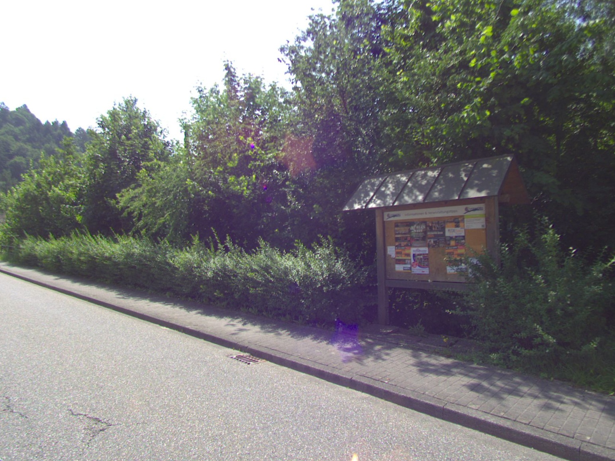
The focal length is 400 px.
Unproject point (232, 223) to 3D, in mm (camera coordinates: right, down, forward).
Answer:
(-2286, -215, 11965)

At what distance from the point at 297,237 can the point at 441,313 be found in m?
12.2

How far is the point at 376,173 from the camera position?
913cm

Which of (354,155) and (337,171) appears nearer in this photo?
(354,155)

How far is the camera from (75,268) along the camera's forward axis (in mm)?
13095

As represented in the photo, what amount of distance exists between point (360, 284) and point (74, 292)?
29.7 feet

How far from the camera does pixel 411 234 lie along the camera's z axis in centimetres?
686

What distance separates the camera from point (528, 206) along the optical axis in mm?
6438

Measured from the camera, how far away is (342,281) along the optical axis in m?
6.79

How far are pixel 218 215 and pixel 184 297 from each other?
137 inches

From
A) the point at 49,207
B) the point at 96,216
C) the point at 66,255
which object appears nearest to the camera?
the point at 66,255

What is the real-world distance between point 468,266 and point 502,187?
1.21 m

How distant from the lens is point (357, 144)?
26.6 feet

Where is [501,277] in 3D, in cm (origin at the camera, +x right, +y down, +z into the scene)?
(250, 59, 536)

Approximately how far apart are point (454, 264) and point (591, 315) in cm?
195

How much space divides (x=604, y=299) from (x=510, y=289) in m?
0.95

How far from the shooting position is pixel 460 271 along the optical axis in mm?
6314

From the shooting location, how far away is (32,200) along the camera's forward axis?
2270 centimetres

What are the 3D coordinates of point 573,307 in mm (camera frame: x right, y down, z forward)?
(2939, 836, 4681)

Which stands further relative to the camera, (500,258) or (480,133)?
(480,133)

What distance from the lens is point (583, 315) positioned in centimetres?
455

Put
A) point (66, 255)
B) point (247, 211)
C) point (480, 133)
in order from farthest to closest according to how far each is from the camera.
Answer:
point (66, 255) > point (247, 211) > point (480, 133)

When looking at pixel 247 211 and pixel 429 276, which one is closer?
pixel 429 276
